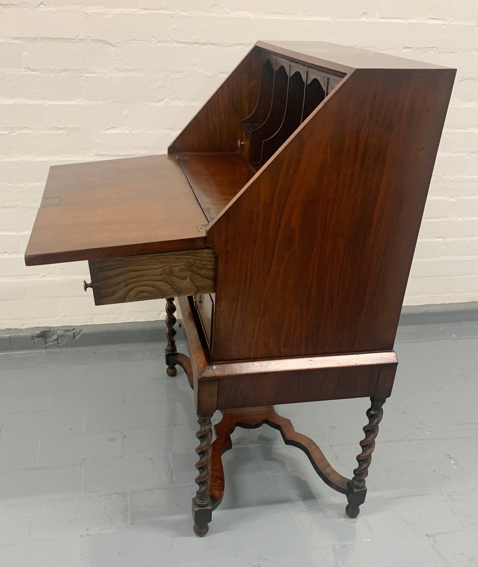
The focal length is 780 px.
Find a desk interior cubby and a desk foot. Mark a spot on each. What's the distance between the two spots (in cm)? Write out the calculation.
Desk interior cubby: at (248, 123), depth ~ 191.6 cm
Desk foot: at (202, 479), depth ~ 174.9 cm
Difference in the image plane ~ 84.1 cm
Depth difference = 191.6 - 174.9 = 16.7 cm
Distance = sqrt(difference in the image plane**2 + depth difference**2) = sqrt(84.1**2 + 16.7**2) = 85.7 cm
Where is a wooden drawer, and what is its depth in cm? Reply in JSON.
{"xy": [153, 276], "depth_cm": 145.3}
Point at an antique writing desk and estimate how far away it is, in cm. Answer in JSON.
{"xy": [269, 239], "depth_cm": 147.8}
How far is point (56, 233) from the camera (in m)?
1.426
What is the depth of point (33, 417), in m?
2.196
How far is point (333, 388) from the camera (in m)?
1.684
